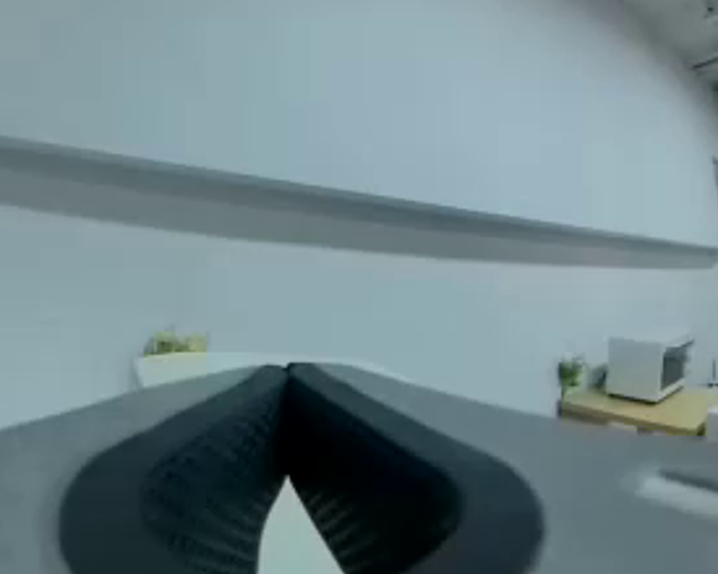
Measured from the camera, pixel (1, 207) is 77.9 centimetres away.
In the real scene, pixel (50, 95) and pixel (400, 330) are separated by 126.1 centimetres, point to point.
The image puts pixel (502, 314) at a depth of 161.3 centimetres.
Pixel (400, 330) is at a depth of 138.0 centimetres.
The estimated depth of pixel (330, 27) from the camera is 106.1 centimetres.
